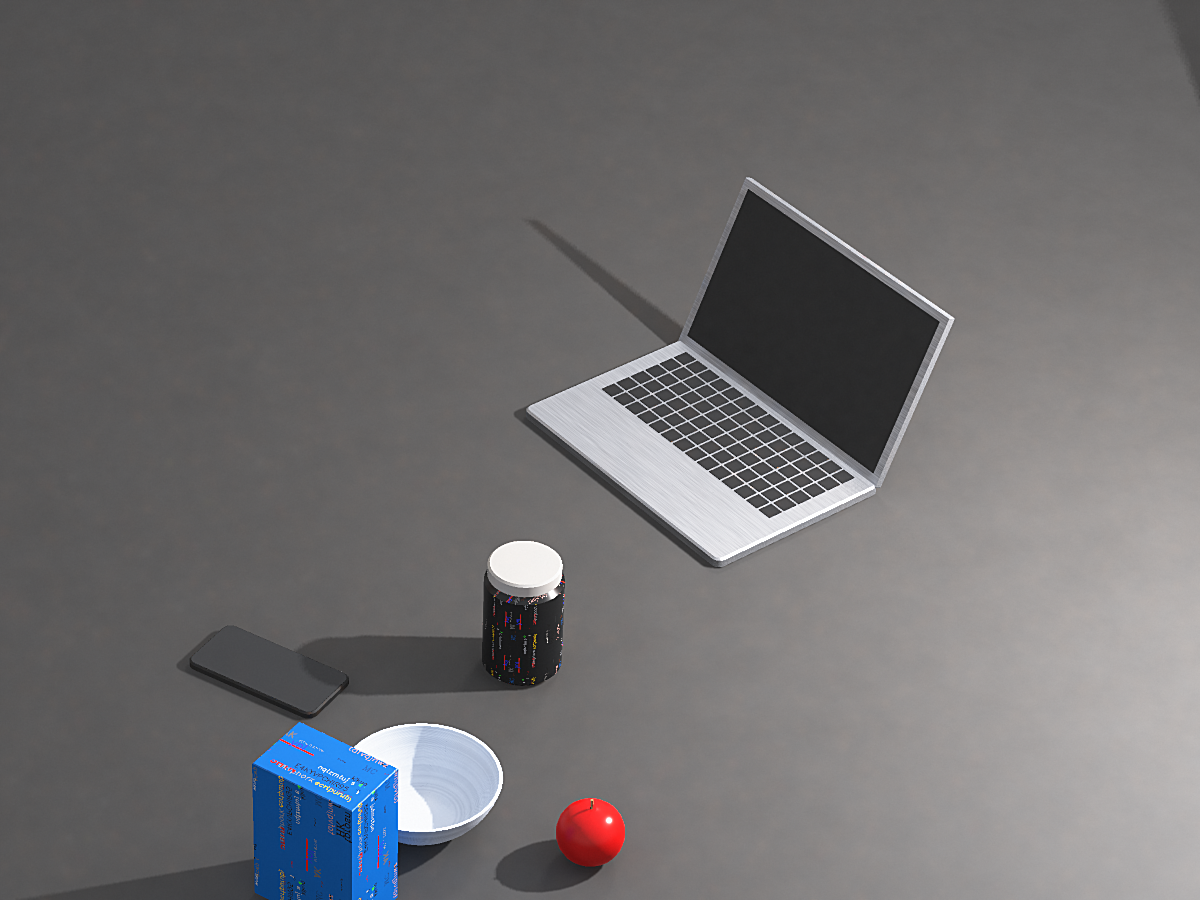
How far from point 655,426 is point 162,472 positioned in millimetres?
495

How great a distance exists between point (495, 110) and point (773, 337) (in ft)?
1.995

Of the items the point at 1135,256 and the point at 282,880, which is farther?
the point at 1135,256

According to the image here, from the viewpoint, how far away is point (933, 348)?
3.842 m

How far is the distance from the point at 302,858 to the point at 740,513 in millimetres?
695

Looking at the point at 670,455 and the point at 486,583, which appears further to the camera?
the point at 670,455

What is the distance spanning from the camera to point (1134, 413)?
402.5cm

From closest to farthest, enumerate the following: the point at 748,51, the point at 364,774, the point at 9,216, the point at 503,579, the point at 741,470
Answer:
the point at 364,774, the point at 503,579, the point at 741,470, the point at 9,216, the point at 748,51

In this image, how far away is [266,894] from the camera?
3.401 meters

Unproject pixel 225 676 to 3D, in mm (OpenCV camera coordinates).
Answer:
(-345, 209, 3628)

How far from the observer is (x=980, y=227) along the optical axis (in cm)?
429.1

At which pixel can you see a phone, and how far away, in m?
(269, 671), 3.636 m

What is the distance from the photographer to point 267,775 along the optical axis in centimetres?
331.7

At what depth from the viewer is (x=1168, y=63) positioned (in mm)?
4583

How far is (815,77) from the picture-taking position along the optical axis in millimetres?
4529

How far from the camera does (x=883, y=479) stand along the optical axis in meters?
3.893

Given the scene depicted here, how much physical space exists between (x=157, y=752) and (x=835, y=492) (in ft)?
2.454

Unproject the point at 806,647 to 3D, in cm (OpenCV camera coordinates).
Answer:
(19.4, 18.6, 370.5)

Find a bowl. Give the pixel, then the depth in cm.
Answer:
(437, 779), 352.4 cm
